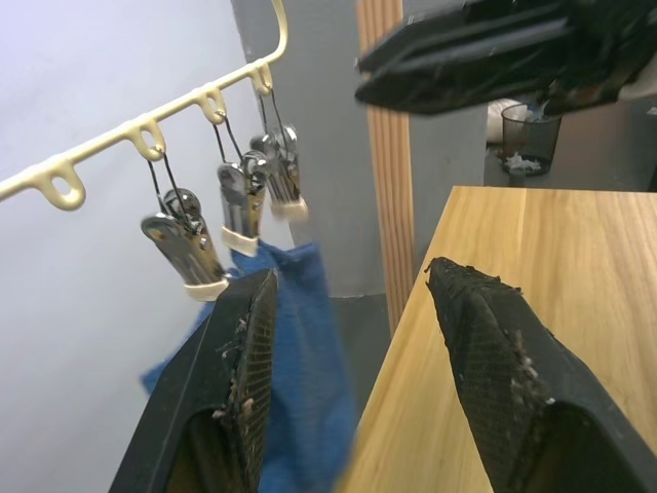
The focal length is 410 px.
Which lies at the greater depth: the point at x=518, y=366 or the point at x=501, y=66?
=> the point at x=501, y=66
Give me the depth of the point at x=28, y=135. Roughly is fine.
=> 58 centimetres
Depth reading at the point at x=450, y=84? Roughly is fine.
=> 13 centimetres
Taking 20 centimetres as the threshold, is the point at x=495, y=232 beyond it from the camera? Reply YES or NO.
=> YES
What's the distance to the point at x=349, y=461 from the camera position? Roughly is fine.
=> 27 centimetres
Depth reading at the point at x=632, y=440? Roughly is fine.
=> 5 centimetres
